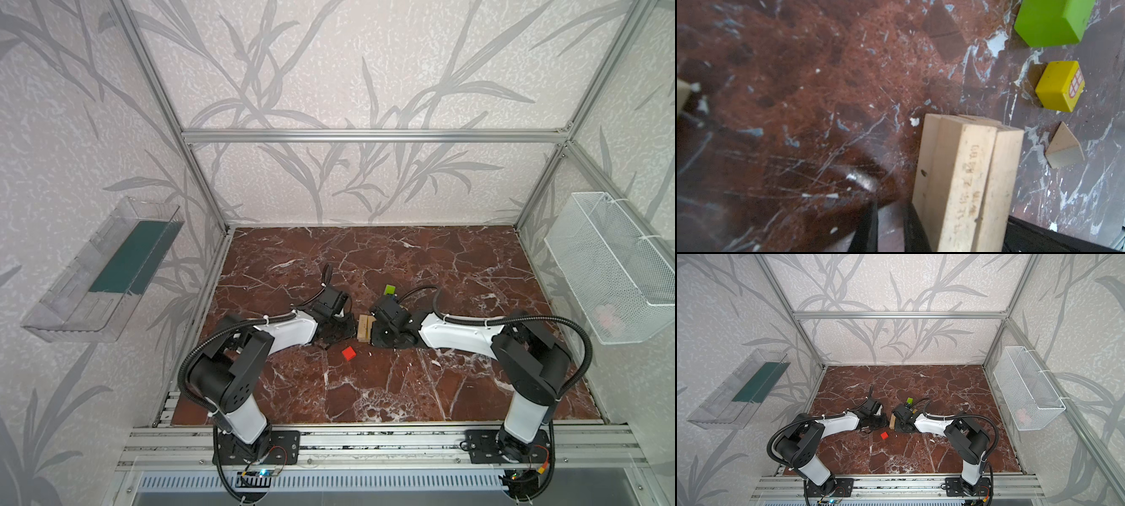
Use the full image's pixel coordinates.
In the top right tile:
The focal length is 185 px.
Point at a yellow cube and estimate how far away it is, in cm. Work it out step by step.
Pixel: (1057, 85)
Endpoints: (1041, 75), (1080, 94)
Size in pixels = √((1080 − 1041)² + (94 − 75)²) = 43 px
Actual size ≈ 3.4 cm
Depth = focal length × actual size / size in pixels = 185 × 3.4 / 43 = 14.6 cm
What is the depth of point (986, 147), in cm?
8.9
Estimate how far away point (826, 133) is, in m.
0.08
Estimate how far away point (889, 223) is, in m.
0.11
